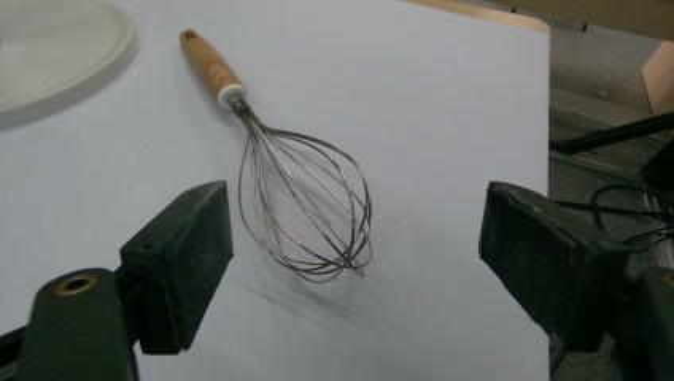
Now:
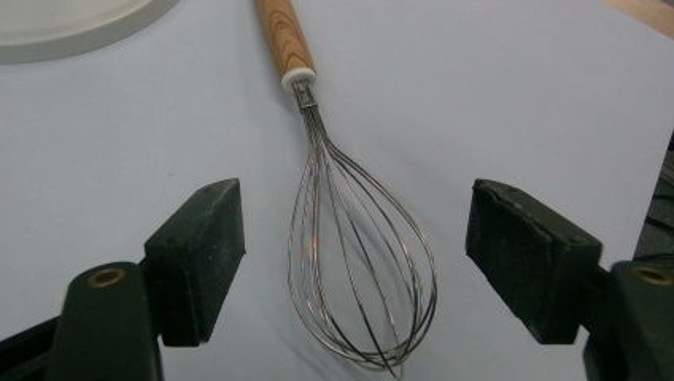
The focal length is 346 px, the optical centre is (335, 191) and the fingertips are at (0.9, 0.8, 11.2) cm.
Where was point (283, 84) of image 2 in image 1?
[219, 102]
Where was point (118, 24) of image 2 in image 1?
[70, 92]
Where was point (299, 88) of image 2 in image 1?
[233, 100]
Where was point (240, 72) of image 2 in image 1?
[183, 106]
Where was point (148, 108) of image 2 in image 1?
[105, 145]
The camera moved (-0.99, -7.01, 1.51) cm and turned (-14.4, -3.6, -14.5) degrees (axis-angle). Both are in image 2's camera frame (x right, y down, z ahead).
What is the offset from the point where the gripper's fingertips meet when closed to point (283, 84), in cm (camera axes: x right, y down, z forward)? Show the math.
Same point in image 1: (219, 102)
Lens distortion: small
Corrected for the turn = (219, 102) rotated by (14.4, 3.6, 14.5) degrees = (271, -23)
Shift in y = -23 - 84 = -107 px
Pixels from centre = -23 - 191 = -214 px
Depth = (focal length * move down - pixels from centre * move ahead) / shift = (346 * (-7.01) - (-214) * 1.51) / (-107) = (-2425.46 - (-323.14)) / (-107) = -2102.32 / (-107) = 19.6 cm
Right of the camera = (x - centre x) * depth / focal length = (283 - 335) * 19.6 / 346 = -2.9 cm
Down from the camera = (y - centre y) * depth / focal length = (84 - 191) * 19.6 / 346 = -6.1 cm
From the fingertips = (right, down, depth) - fingertips = (-2.9, -6.1, 19.6) - (0.9, 0.8, 11.2) = (-3.8, -6.9, 8.4) cm
Between the fingers? no
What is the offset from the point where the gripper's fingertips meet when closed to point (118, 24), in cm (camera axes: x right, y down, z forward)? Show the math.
Same point in image 1: (70, 92)
Lens distortion: small
Corrected for the turn = (70, 92) rotated by (14.4, 3.6, 14.5) degrees = (117, -74)
Shift in y = -74 - 24 = -98 px
Pixels from centre = -74 - 191 = -265 px
Depth = (focal length * move down - pixels from centre * move ahead) / shift = (346 * (-7.01) - (-265) * 1.51) / (-98) = (-2425.46 - (-400.15)) / (-98) = -2025.31 / (-98) = 20.7 cm
Right of the camera: about -13.1 cm
Down from the camera: about -10.1 cm
From the fingertips = (right, down, depth) - fingertips = (-13.1, -10.1, 20.7) - (0.9, 0.8, 11.2) = (-14.0, -10.9, 9.5) cm
Between the fingers? no
